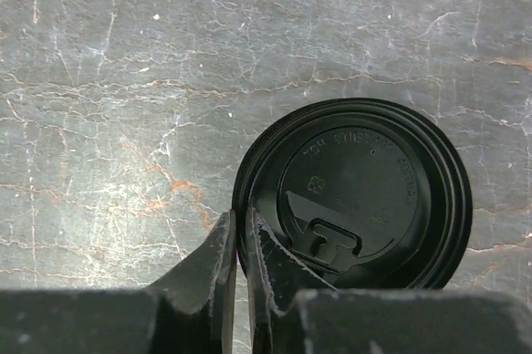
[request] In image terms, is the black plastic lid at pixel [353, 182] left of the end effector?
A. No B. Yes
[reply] A
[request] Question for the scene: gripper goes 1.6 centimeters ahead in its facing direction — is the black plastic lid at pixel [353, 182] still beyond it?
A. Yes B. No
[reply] A
